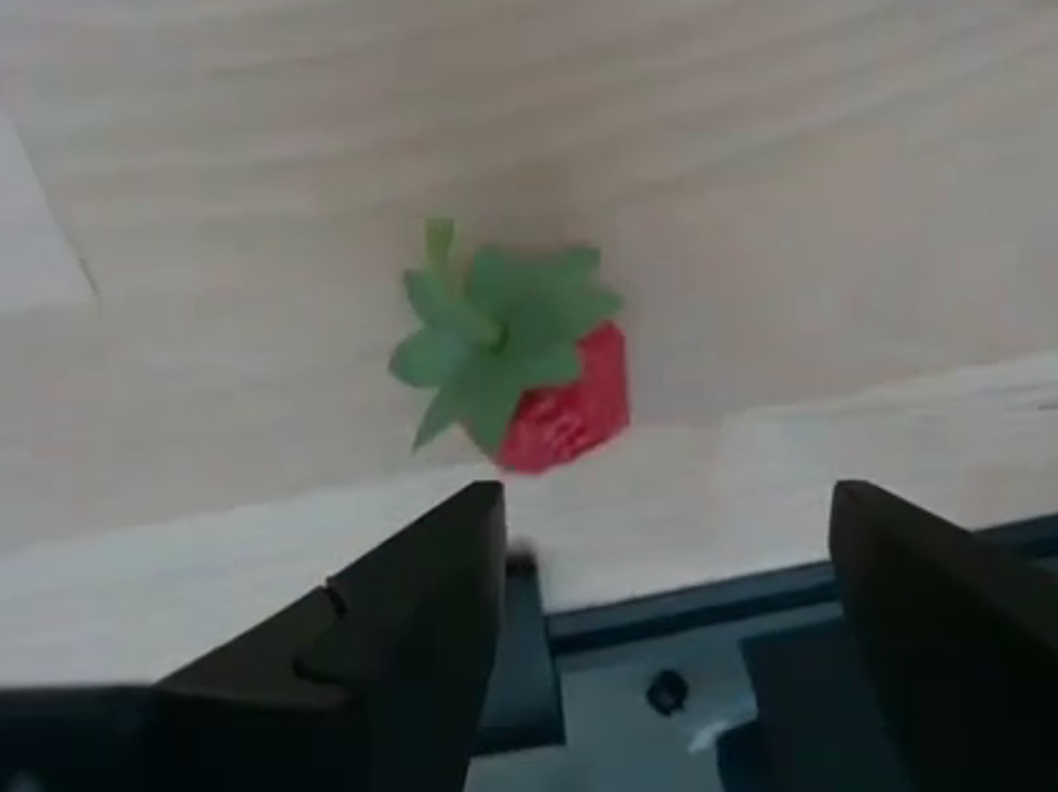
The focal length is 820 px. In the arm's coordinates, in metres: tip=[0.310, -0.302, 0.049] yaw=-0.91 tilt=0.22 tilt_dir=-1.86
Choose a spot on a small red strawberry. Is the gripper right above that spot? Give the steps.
Small red strawberry: at (513, 350)
Going straight down, the gripper lands at: (639, 406)
Gap right in the picture ≈ -0.020 m
Gap up in the picture ≈ 0.014 m
Picture right, in the arm's axes = (cos(yaw), sin(yaw)) = (cos(-0.91), sin(-0.91)) = (0.614, -0.790)
Picture up, in the arm's axes = (-sin(yaw), cos(yaw)) = (0.790, 0.614)
Move = gap right × picture right + gap up × picture up = -0.020 × (0.614, -0.790) + 0.014 × (0.790, 0.614) = (-0.001, 0.024) m
Goal = tip + move = (0.310, -0.302) + (-0.001, 0.024) = (0.309, -0.278) m
Distance to move = √((-0.001)² + 0.024²) = 0.024 m
Lined up (within 0.02 m)? 0.024 ≥ 0.02, so no
